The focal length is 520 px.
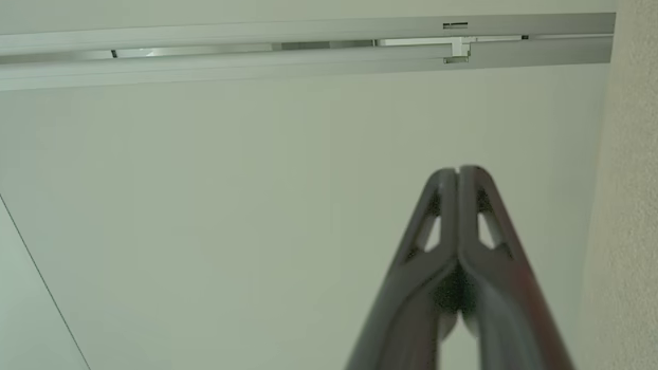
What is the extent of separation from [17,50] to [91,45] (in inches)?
3.08

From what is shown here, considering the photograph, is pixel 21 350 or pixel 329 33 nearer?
pixel 329 33

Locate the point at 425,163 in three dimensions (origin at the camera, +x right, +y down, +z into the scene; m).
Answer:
(0.115, -0.026, 0.616)

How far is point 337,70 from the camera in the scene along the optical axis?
22.56 inches

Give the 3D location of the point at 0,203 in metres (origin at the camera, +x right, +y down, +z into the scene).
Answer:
(-0.389, 0.020, 0.715)

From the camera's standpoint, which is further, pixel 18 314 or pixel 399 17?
pixel 18 314

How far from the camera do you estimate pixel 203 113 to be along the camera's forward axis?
61.9cm

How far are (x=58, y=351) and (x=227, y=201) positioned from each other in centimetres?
36.1

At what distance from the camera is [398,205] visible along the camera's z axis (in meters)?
0.65

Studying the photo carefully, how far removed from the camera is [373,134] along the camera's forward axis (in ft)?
1.99

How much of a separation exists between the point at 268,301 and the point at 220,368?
0.470 feet

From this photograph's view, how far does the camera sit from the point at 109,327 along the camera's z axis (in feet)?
2.60

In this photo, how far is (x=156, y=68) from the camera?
0.60 meters

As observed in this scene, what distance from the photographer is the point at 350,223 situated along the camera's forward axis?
672mm

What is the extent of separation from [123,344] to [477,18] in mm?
650

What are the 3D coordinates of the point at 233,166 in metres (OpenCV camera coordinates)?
(-0.109, -0.023, 0.648)

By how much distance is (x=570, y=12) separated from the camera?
512mm

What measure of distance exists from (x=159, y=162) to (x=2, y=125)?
173 millimetres

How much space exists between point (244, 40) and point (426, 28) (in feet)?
0.64

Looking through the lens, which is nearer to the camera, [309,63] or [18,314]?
[309,63]

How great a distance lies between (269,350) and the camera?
788 millimetres
